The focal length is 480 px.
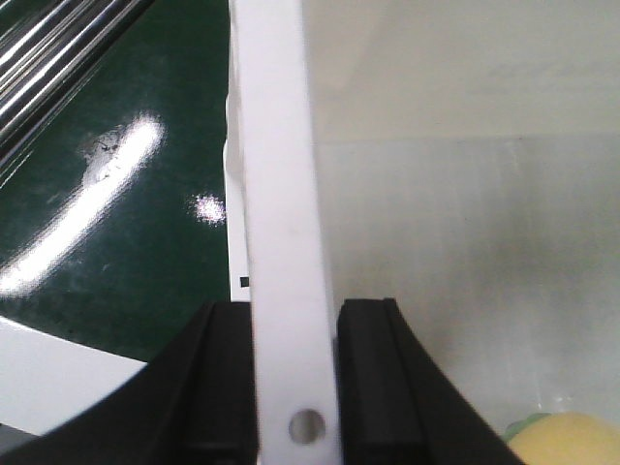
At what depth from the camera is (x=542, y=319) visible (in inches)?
12.70

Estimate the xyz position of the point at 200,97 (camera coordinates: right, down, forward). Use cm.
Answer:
(-9.6, -11.3, 48.0)

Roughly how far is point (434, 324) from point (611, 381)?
0.12 m

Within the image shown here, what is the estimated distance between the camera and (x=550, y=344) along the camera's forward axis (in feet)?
1.05

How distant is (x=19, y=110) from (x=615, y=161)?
1.670 feet

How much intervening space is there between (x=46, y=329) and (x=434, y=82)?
0.35 m

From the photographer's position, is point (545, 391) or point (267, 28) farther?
point (545, 391)

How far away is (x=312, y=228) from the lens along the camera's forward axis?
9.4 cm

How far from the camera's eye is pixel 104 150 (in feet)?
1.50

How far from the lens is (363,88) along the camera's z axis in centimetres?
28.4

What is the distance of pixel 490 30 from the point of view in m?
0.24

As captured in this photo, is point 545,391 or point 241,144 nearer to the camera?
point 241,144

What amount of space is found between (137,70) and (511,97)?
0.36 metres

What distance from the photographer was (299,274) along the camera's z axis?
0.09 metres

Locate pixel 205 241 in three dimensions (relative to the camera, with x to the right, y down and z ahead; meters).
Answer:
(-0.080, 0.027, 0.422)

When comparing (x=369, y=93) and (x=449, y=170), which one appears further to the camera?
(x=449, y=170)

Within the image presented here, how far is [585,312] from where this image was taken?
0.33m

